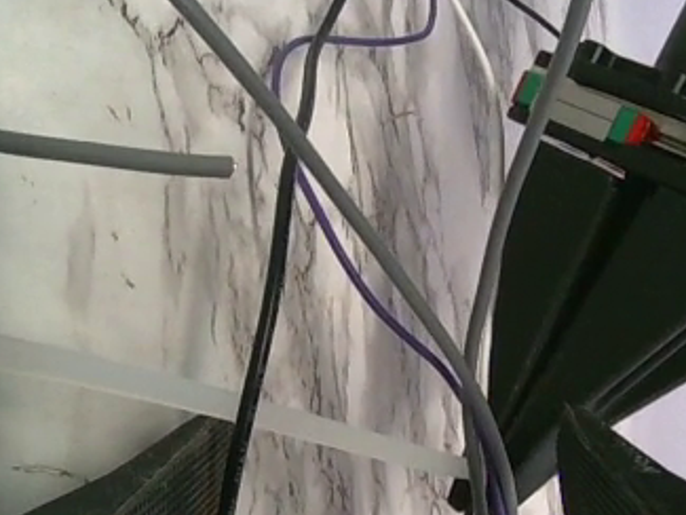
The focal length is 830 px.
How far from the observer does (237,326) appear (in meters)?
0.169

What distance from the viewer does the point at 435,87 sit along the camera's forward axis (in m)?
0.271

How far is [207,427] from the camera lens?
0.455ft

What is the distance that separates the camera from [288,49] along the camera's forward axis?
0.192m

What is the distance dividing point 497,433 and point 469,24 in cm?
15.8

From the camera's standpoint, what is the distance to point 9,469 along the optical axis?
11.9cm

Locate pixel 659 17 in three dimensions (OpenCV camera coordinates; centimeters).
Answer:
(23.5, -17.7, 61.3)

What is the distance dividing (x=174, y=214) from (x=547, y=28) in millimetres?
296

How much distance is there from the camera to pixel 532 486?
0.564 feet

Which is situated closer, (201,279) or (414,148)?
(201,279)

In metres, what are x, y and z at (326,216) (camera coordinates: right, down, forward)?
(-0.004, -0.010, 0.203)

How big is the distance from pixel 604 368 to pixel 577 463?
31 millimetres

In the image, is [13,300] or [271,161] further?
[271,161]

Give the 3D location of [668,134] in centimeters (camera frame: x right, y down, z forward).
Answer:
(6.4, -2.4, 16.2)

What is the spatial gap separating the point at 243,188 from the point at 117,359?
0.164 ft

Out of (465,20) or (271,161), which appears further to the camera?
(465,20)

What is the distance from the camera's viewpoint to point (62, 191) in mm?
133

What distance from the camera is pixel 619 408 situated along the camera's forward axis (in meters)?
0.184

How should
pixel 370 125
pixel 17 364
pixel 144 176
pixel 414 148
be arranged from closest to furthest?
1. pixel 17 364
2. pixel 144 176
3. pixel 370 125
4. pixel 414 148

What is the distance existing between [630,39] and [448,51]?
39.1 centimetres

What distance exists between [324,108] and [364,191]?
2.6 centimetres

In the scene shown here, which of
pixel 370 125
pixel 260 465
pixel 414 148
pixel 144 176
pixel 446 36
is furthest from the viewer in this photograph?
pixel 446 36

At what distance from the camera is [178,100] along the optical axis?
0.159m
